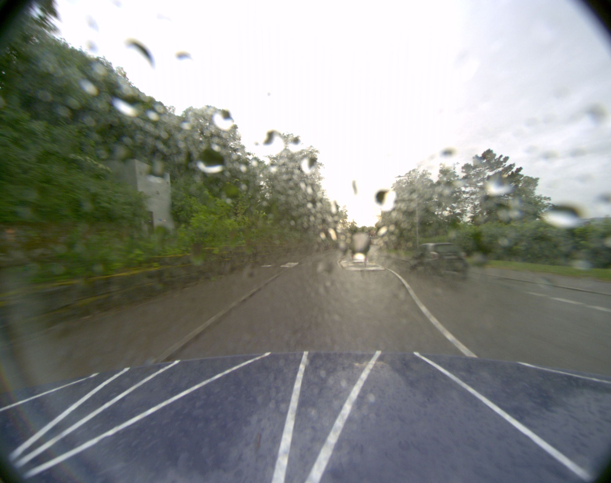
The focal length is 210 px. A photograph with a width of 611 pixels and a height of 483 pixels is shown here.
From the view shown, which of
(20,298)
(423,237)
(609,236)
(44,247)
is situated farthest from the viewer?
(423,237)

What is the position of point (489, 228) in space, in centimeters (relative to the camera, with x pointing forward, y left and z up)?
(1812, -1544, 130)

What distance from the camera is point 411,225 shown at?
39.2m

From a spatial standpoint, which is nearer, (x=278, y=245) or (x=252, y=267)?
(x=252, y=267)

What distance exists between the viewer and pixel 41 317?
11.4 ft

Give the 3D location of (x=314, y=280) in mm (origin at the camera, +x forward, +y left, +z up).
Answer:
(10024, -343, -1703)

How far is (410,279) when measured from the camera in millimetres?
9738

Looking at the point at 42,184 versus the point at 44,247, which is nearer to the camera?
the point at 44,247

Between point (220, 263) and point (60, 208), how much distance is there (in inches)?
240

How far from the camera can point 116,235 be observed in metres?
11.1

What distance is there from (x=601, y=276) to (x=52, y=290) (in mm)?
16014

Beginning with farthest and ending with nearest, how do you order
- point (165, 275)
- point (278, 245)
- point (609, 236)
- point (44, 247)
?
point (278, 245), point (609, 236), point (44, 247), point (165, 275)

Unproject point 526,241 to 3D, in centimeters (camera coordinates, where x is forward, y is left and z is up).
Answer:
(1452, -1487, 17)

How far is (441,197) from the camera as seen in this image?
130 feet

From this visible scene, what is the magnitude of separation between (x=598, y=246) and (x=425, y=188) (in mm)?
33943

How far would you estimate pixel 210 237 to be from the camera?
11388 millimetres

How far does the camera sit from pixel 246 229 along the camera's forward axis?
1667 centimetres

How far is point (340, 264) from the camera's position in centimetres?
1751

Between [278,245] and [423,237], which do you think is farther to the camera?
[423,237]

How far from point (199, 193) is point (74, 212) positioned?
16.8 meters

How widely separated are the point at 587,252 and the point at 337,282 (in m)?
13.2

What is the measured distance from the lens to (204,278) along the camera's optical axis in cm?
884

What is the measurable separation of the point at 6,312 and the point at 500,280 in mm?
13541
